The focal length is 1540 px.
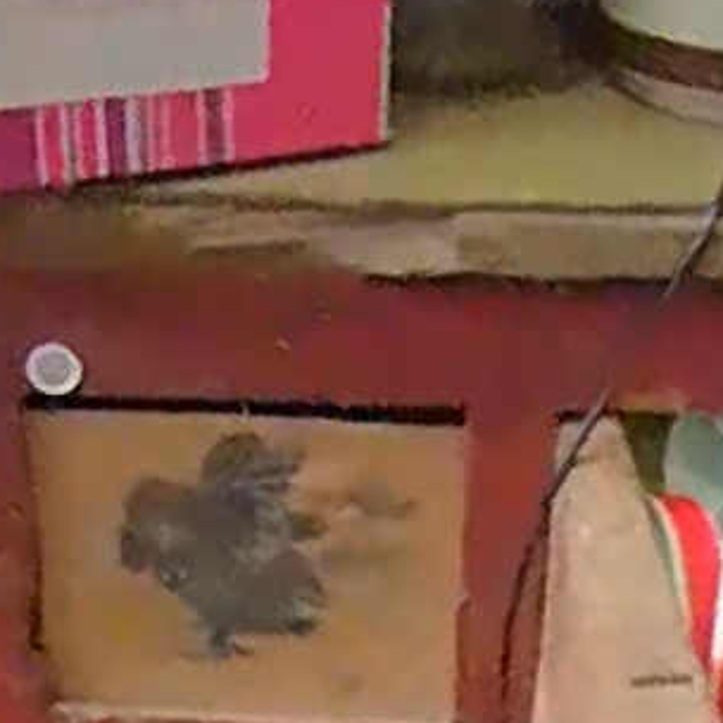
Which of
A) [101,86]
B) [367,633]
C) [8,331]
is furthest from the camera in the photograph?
[367,633]

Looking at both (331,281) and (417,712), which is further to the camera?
(417,712)

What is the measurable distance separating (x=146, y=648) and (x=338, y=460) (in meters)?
0.092

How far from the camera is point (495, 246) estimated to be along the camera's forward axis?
0.409m

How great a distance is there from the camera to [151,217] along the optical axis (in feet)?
1.340

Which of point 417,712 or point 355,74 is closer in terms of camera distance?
point 355,74

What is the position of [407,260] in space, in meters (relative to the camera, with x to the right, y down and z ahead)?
(0.012, -0.027, 0.411)

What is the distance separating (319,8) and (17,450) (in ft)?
0.513

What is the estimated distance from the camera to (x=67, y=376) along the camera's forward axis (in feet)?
1.425

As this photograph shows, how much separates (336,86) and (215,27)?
0.038 metres

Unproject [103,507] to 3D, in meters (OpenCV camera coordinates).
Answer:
(-0.079, 0.045, 0.466)

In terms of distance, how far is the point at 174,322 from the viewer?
1.416ft

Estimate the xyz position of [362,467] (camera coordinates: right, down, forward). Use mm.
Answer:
(0, 32, 459)

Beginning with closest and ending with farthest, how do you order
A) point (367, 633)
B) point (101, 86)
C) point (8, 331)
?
point (101, 86), point (8, 331), point (367, 633)

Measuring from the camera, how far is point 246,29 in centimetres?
40.2

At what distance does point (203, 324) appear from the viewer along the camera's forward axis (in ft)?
1.419

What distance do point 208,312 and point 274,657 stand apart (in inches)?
4.80

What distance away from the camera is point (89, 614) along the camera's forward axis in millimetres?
485

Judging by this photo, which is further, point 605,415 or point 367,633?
point 367,633

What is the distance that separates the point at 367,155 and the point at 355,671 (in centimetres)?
16.5

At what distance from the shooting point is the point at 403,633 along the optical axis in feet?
1.573

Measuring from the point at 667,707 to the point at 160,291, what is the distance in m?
0.178

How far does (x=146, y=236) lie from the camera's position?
0.413m
